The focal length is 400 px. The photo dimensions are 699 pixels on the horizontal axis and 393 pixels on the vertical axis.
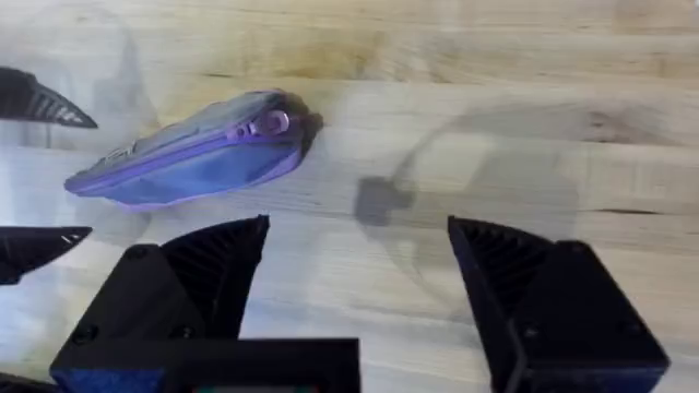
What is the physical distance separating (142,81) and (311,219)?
0.784 feet

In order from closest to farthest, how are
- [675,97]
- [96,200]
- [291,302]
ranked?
[675,97], [291,302], [96,200]

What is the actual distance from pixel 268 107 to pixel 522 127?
22.4 centimetres

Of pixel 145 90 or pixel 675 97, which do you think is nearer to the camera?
pixel 675 97

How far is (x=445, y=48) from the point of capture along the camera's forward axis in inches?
14.41

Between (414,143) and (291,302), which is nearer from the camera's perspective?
(414,143)

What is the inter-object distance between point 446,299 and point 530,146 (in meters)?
0.163

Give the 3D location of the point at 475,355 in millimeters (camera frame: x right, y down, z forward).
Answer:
(117, 159, 385)

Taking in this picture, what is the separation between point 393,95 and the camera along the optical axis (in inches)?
14.93

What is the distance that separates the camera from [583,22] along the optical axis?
341mm

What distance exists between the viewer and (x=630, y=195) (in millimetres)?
346

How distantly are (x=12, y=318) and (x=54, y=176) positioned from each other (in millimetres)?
193

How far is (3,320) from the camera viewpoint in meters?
0.499

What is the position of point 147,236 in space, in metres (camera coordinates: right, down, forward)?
(-0.231, 0.051, 0.447)

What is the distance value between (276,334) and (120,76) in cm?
32.8

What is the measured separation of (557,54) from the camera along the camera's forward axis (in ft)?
1.141

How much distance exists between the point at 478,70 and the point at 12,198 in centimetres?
55.0

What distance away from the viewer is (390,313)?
398 millimetres

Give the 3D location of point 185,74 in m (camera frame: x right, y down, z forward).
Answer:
(-0.178, -0.122, 0.421)

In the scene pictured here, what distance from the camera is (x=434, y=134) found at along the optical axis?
0.375 m

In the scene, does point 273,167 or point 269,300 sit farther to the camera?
point 269,300

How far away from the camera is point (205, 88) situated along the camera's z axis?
41.7 centimetres

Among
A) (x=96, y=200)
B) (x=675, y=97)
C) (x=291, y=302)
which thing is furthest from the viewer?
(x=96, y=200)
